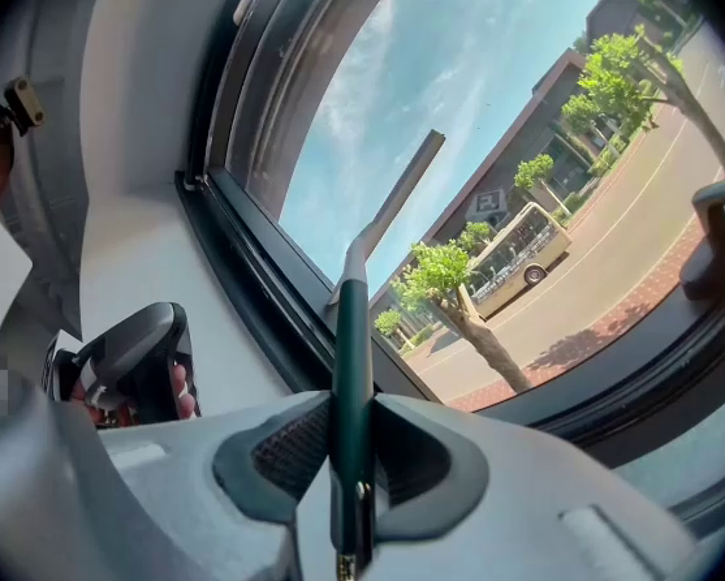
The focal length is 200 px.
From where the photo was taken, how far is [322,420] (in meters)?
0.083

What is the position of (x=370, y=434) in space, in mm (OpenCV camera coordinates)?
(4, 70, 84)

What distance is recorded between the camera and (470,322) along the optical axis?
3334 mm

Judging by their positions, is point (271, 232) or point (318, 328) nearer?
point (318, 328)

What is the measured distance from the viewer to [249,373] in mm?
255

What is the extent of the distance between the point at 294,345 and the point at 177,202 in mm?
493

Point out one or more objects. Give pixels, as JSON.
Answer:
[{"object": "dark square sign", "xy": [488, 206]}]

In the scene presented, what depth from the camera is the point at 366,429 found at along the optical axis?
0.279ft

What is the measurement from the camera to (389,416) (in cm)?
7.9

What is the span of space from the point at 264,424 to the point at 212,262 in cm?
37.1

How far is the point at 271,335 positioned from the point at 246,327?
54mm

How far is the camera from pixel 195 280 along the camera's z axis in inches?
11.63

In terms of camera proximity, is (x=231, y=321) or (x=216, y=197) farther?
(x=216, y=197)

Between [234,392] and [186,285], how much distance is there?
0.687 ft

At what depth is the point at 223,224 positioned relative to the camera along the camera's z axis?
0.333 m

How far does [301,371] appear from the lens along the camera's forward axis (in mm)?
263

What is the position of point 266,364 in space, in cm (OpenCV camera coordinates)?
(-14.7, 11.2, 27.3)

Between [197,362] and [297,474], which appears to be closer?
[297,474]
